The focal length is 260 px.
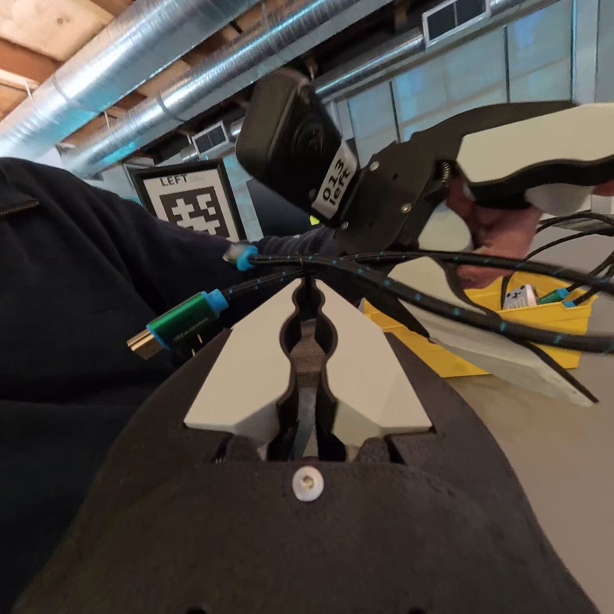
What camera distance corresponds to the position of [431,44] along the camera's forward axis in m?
3.187

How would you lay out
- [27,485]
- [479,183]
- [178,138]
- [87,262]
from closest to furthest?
1. [479,183]
2. [27,485]
3. [87,262]
4. [178,138]

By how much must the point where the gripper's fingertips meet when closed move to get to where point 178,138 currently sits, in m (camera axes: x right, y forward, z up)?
(-2.402, 4.665, 3.140)

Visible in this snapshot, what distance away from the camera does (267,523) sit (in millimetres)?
44

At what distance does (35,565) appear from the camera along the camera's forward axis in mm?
179

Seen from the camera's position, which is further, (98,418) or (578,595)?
(98,418)

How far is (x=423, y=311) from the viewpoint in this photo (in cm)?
12.6

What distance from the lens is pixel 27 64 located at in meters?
2.684

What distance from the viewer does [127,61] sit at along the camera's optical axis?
7.966 ft

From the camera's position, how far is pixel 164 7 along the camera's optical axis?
6.928 feet

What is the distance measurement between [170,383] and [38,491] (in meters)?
0.231

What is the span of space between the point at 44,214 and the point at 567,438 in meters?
0.577

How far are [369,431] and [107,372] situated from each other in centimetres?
30.3

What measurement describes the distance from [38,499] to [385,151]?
1.131ft

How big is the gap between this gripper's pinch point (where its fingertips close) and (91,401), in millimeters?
258

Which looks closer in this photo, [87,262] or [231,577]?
[231,577]

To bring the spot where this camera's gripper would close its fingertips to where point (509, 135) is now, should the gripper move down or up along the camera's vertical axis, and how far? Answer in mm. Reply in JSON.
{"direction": "up", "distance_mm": 61}

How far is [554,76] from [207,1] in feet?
14.865

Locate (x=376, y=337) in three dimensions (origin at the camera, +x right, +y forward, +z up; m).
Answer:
(0.025, 0.092, -0.011)

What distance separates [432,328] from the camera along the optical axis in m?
0.123

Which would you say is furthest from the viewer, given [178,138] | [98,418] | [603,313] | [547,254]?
[178,138]

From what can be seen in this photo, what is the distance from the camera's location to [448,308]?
112 millimetres

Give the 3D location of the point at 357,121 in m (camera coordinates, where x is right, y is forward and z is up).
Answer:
(0.876, 4.480, 3.228)

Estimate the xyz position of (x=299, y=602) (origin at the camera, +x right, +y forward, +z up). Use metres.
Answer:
(-0.001, 0.037, -0.043)

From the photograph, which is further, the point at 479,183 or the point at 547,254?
the point at 547,254

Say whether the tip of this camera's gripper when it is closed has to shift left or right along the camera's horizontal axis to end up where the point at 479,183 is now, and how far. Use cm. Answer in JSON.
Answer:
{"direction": "right", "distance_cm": 8.0}

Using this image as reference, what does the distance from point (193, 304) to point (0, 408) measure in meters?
0.208
